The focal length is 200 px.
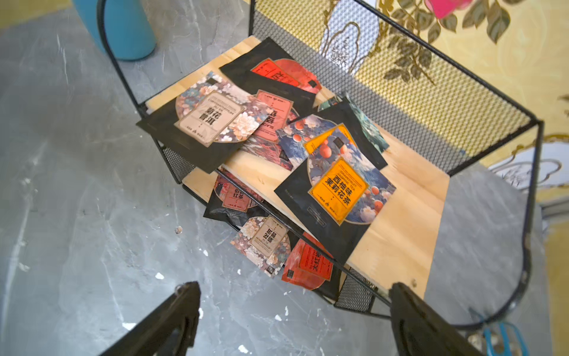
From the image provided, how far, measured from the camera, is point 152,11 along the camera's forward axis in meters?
0.451

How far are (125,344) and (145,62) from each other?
1.591 feet

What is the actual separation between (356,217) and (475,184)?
1.628 ft

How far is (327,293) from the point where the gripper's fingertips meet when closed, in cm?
22.7

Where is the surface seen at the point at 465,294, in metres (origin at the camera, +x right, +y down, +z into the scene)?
(0.317, 0.194, 0.362)

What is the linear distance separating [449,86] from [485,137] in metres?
0.061

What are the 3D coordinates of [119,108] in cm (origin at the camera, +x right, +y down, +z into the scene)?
(-29.5, -11.3, 34.3)

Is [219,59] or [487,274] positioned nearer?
[219,59]

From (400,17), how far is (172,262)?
614 millimetres

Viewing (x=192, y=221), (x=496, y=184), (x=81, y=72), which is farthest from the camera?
(x=496, y=184)

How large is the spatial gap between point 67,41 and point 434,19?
71.4 centimetres

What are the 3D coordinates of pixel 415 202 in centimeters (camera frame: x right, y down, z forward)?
(12.6, 2.1, 20.3)

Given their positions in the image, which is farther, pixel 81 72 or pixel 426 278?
pixel 81 72

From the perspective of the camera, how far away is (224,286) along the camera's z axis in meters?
0.279

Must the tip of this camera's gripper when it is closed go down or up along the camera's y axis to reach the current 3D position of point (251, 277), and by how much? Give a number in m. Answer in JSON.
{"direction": "down", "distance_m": 0.083}

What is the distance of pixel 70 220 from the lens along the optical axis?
0.871 feet

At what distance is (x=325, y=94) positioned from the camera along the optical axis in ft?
0.757

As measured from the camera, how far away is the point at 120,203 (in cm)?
28.8

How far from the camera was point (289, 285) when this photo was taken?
0.984 ft

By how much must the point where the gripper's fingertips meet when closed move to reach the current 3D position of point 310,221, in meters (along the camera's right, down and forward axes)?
(0.016, -0.018, 0.074)

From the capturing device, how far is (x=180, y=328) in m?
0.084

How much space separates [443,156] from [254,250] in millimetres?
266

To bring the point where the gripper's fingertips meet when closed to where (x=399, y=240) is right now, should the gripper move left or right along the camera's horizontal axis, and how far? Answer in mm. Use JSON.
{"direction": "right", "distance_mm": 98}

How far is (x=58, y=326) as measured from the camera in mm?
225

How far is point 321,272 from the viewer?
299 mm

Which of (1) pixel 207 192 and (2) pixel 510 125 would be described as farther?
(1) pixel 207 192

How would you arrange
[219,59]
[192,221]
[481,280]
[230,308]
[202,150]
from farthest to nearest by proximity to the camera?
1. [481,280]
2. [192,221]
3. [230,308]
4. [219,59]
5. [202,150]
